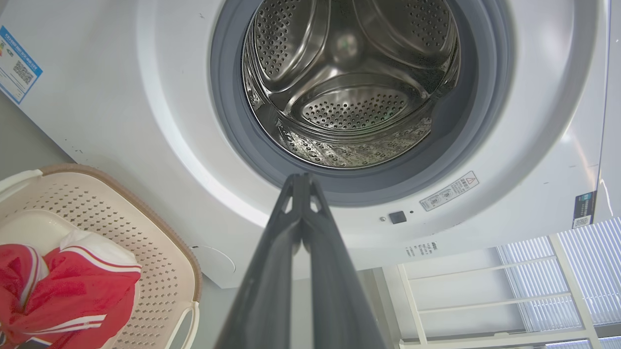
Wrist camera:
What's the distance to the drum at (348, 84) from the camera position? (Unit: inches) -> About 26.4 inches
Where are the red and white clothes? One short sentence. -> They are in the beige laundry basket.
Is the spot at (58, 310) or the spot at (156, 287) the nearer one? -> The spot at (58, 310)
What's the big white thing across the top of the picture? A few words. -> A front-loading washing machine
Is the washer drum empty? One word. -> Yes
depth from camera for the spot at (243, 160)
(Unit: inches) -> About 15.0 inches
How far away does the basket at (148, 253) sit from the point where this was shot? (Unit: inches) -> About 16.8 inches
